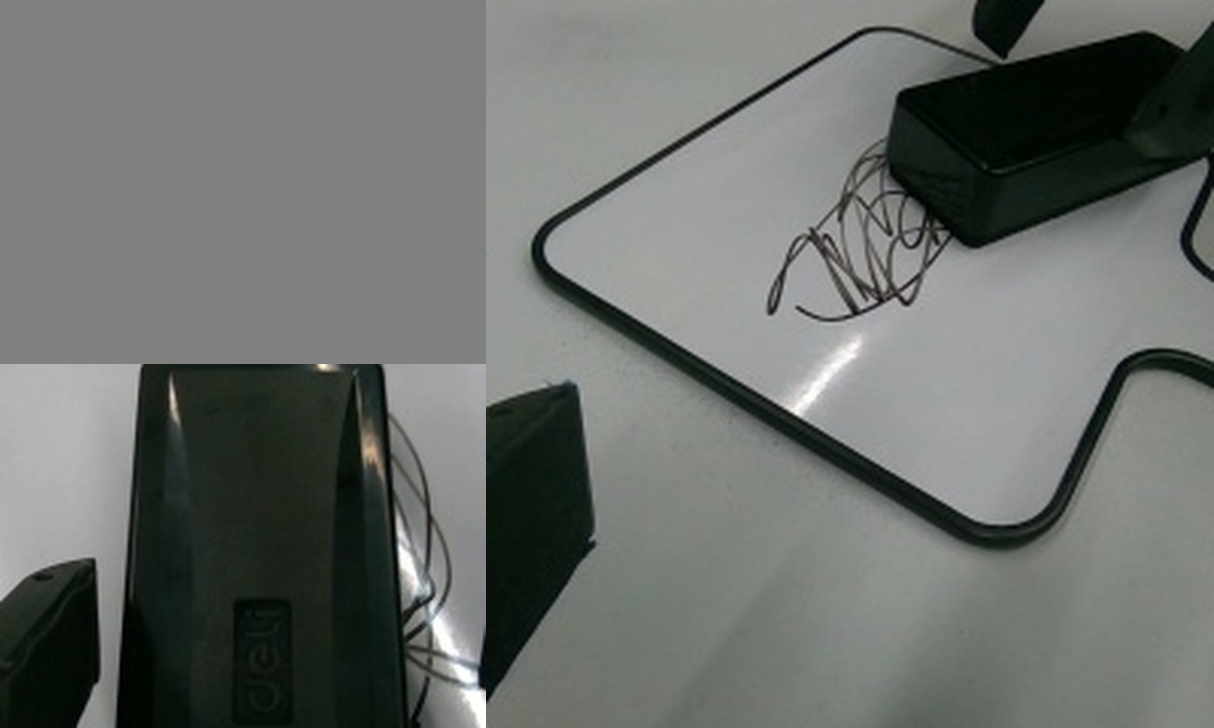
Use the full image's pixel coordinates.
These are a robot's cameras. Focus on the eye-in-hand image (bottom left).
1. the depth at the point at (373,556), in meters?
~0.088 meters
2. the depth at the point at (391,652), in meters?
~0.084 meters
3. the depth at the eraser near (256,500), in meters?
~0.090 meters
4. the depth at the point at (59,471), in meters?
~0.141 meters
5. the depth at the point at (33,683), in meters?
~0.068 meters
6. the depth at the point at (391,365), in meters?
~0.152 meters
